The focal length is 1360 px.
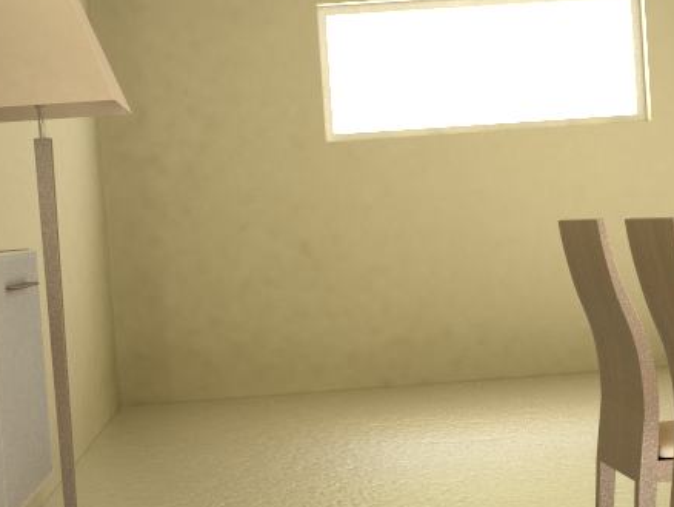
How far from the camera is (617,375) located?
3400 mm

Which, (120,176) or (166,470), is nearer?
(166,470)

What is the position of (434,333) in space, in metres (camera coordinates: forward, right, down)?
(8.46, 0.60, 0.50)

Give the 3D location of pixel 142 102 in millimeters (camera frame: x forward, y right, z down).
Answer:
(8327, -1188, -919)

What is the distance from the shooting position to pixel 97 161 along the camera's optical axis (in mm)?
8062

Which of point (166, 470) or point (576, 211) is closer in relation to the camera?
point (166, 470)

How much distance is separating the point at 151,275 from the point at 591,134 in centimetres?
285

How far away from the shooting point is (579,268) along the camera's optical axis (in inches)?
136

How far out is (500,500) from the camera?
496cm

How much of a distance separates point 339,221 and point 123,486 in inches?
121

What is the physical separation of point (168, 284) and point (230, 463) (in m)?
2.43

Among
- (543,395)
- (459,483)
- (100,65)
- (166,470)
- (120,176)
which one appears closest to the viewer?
(100,65)

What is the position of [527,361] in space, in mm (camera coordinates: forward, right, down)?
(8486, 1180, 670)

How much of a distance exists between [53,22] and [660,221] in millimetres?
2014

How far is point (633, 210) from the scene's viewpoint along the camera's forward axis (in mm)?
8502

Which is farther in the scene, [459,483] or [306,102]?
[306,102]

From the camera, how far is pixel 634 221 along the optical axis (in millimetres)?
2887

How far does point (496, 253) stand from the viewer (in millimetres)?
8466

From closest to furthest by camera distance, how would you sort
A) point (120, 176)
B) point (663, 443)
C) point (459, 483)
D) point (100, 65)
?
point (663, 443) < point (100, 65) < point (459, 483) < point (120, 176)

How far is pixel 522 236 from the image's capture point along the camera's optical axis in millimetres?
8469

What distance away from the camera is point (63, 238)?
6.49 metres

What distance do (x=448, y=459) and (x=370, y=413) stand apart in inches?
61.3

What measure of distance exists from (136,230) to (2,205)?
333 centimetres
